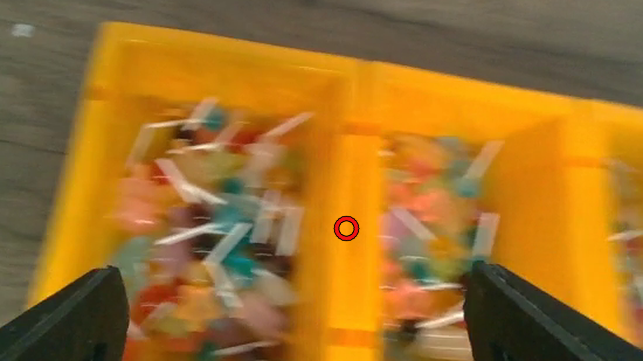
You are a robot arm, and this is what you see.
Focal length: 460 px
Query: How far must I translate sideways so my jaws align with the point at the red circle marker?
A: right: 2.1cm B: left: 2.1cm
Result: A: right: 2.1cm
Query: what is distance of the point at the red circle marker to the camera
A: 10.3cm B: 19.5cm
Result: B: 19.5cm
